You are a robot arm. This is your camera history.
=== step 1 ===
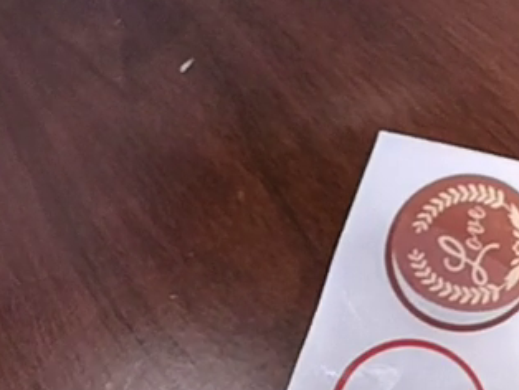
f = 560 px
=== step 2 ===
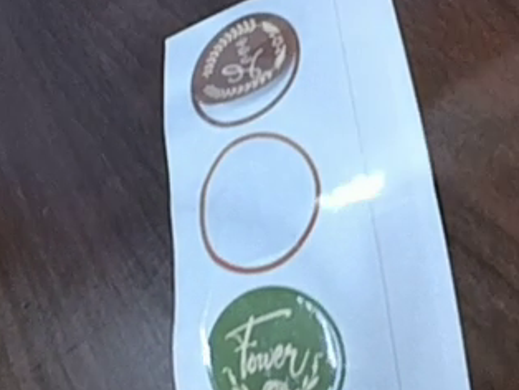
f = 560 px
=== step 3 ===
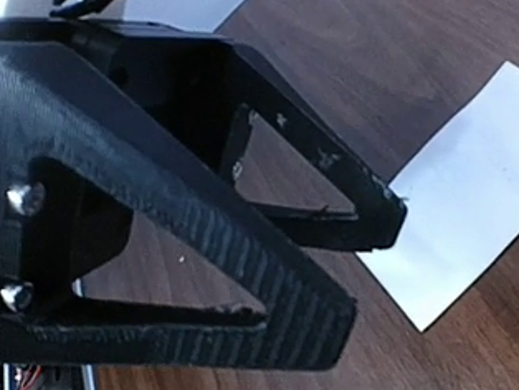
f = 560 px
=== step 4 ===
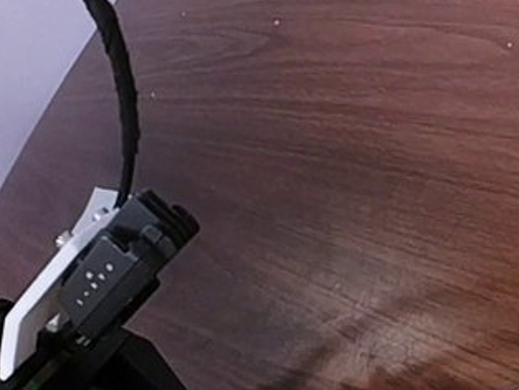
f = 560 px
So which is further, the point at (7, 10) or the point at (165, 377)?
the point at (7, 10)
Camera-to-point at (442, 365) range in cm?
22.2 cm
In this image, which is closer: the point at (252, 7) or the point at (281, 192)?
the point at (281, 192)
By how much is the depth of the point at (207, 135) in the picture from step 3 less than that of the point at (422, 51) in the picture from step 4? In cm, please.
14.2 cm
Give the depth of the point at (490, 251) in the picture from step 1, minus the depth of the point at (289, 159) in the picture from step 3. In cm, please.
-21.6 cm
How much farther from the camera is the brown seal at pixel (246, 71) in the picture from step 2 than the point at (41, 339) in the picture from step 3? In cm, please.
3.6 cm
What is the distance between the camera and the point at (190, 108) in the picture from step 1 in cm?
15.0 cm
